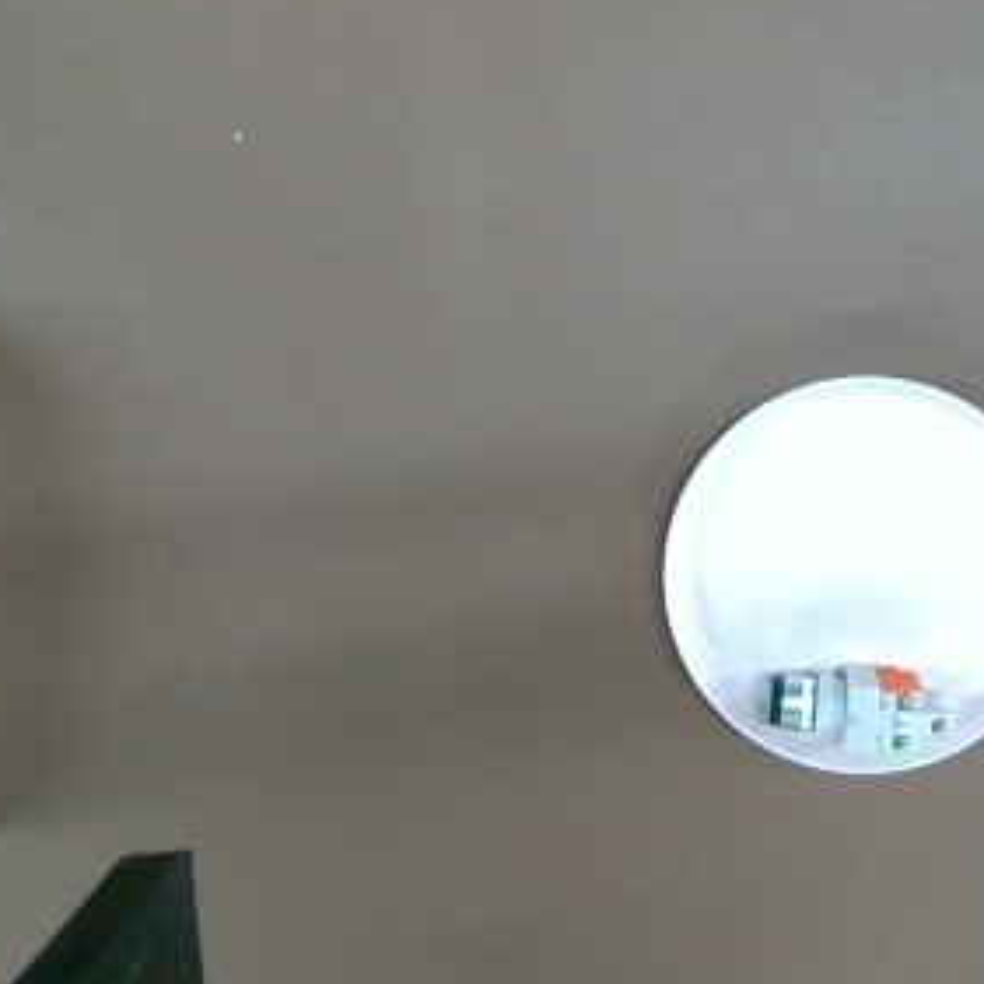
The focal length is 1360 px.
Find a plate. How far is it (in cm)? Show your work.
Pixel: (870, 530)
Endpoints: (866, 376), (866, 772)
Size in the image = 772 - 376 = 396 px
Real size ≈ 18.2 cm
Distance from the camera = focal length × real size / size in the image = 1360 × 18.2 / 396 = 62.5 cm
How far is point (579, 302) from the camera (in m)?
0.64
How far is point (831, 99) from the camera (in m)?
0.62
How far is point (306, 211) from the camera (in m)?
0.64
